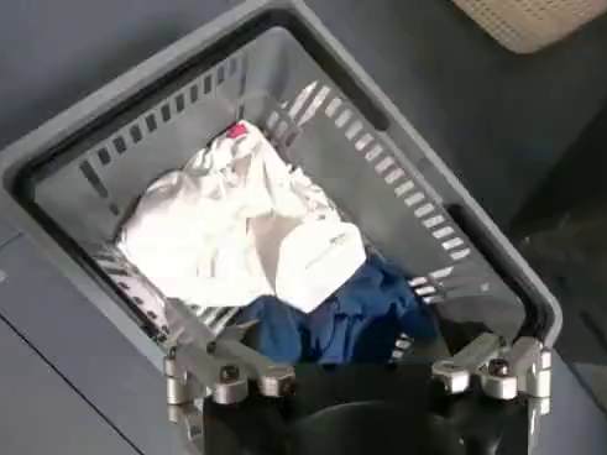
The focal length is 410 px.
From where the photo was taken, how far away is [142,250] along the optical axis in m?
0.397

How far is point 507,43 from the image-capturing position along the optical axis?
65.9 centimetres

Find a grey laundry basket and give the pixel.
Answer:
(52, 153)

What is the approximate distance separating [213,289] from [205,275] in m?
0.017

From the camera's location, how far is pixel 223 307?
433 millimetres

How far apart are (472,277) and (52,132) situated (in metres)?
0.401

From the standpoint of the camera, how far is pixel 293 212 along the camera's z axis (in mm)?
447

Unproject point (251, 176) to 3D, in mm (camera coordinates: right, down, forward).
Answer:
(-54, -55, 442)

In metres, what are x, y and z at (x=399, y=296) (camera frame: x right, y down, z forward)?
(0.112, 0.079, 0.464)

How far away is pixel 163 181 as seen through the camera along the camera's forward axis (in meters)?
0.425

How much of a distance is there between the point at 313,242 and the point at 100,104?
22.8cm

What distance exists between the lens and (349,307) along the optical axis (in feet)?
1.445

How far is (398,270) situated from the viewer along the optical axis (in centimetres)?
48.5

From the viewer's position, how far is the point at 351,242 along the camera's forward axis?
17.57 inches

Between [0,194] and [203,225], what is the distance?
16.5 cm
